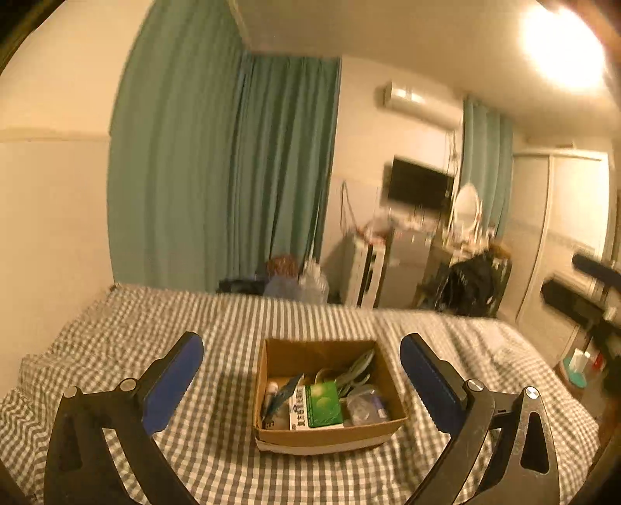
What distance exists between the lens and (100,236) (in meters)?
0.544

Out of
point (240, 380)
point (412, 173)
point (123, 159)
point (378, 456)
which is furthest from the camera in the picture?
point (412, 173)

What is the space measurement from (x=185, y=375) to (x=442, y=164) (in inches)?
106.19

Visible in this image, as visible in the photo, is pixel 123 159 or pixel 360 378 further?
pixel 123 159

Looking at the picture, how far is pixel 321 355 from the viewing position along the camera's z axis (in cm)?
43.4

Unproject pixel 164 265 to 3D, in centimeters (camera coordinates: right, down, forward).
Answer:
(-72.5, -0.1, 112.8)

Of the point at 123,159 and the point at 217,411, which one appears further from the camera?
the point at 123,159

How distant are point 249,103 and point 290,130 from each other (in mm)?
512

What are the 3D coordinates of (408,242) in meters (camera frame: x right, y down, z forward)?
(0.921, -0.200, 1.886)

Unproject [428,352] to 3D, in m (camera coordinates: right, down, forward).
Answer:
(0.056, 0.038, 0.089)

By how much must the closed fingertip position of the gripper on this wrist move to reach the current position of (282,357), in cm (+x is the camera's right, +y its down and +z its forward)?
(-3.5, 14.0, 29.8)

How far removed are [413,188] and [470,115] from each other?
1.226 m

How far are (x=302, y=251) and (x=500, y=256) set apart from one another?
2.148m

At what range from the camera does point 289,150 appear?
6.919 feet

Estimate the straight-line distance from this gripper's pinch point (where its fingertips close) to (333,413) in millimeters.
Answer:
251

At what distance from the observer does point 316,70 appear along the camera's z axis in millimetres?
1824

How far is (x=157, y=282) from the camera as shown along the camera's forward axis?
41.81 inches

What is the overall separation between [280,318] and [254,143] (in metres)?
1.994

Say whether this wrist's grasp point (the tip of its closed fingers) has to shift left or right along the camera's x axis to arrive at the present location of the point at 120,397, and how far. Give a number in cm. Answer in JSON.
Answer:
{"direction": "left", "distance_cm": 6.2}

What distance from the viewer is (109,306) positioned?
0.511 m

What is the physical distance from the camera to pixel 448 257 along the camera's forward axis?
1.887 metres

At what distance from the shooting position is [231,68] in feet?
4.833

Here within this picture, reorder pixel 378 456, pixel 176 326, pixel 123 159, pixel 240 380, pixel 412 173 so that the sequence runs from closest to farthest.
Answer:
pixel 378 456 → pixel 240 380 → pixel 176 326 → pixel 123 159 → pixel 412 173

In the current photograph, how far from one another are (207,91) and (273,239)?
5.050ft

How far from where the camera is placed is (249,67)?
1.741 m

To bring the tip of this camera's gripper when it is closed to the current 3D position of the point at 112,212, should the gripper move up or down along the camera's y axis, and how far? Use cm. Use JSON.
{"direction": "up", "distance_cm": 22.4}

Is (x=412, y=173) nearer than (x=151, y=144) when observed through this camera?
No
